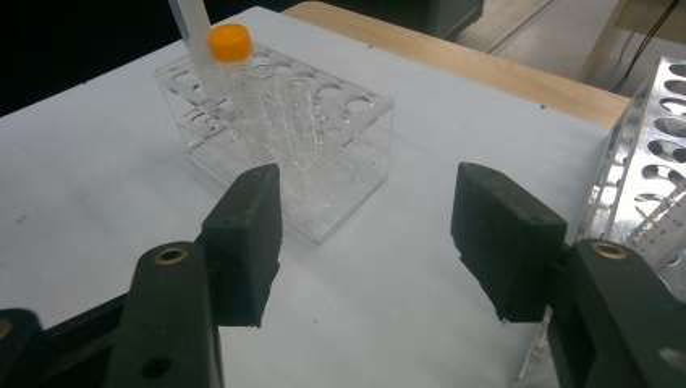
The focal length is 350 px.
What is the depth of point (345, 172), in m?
0.238
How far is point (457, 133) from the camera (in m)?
0.309
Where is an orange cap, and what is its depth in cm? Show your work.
Pixel: (230, 39)
Opposite edges: (209, 43), (251, 43)
Size in pixels = 251 − 209 = 42 px
Actual size ≈ 2.1 cm
Distance = focal length × actual size / size in pixels = 350 × 2.1 / 42 = 17.5 cm
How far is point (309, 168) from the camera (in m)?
0.187
